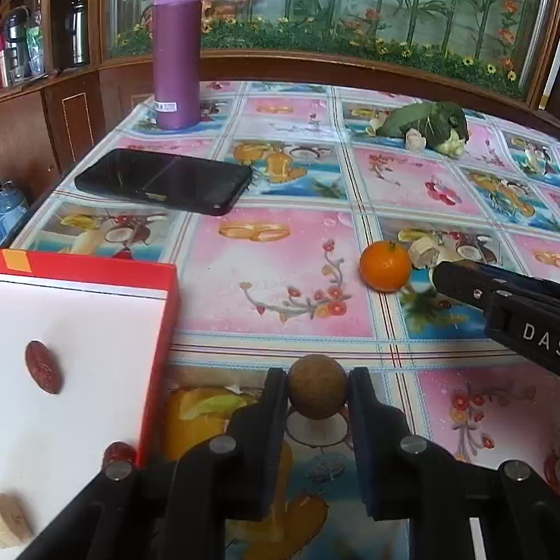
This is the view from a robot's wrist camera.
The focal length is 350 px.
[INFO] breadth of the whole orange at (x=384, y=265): 3.4cm
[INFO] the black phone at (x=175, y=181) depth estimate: 27.8cm
